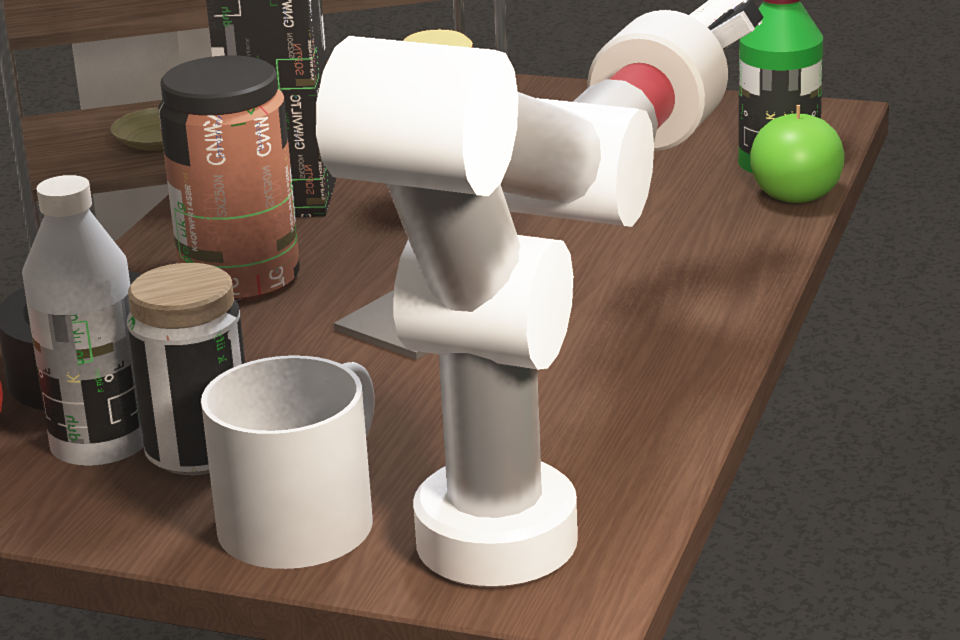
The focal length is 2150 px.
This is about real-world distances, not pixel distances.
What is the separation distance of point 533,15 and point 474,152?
3901mm

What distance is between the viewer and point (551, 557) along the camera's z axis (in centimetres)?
115.4

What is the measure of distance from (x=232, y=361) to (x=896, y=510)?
1.841m

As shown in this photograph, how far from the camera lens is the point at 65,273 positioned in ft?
4.056

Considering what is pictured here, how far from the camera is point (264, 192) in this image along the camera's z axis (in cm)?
144.5

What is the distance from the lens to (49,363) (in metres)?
1.264

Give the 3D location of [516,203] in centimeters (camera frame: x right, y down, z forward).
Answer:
(2.1, -6.7, 123.4)

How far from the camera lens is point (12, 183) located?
4.102m

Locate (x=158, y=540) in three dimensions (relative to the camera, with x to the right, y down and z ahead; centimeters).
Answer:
(-18.1, 12.4, 121.2)

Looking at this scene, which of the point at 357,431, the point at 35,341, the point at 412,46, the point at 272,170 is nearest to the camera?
the point at 412,46

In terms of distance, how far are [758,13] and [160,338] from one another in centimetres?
44.4

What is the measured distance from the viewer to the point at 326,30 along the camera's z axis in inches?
189.18

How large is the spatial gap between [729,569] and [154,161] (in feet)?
3.003

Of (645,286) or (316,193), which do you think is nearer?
(645,286)

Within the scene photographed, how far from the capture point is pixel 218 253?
4.775 ft

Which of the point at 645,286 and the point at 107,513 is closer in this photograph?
the point at 107,513

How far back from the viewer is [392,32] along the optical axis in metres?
4.773

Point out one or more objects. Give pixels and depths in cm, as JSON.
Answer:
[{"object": "mug", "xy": [290, 472], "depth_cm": 115.2}]
